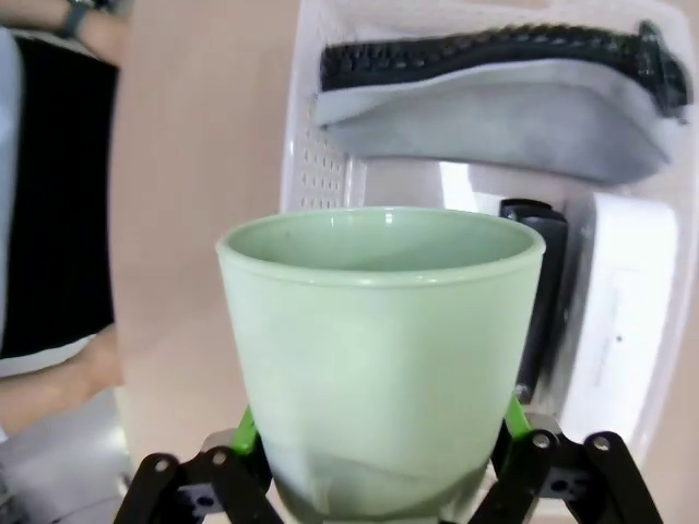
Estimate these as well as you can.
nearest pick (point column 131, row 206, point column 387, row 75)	point column 387, row 75
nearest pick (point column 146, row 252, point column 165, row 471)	point column 165, row 471
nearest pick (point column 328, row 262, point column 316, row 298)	point column 316, row 298
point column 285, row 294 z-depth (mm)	73
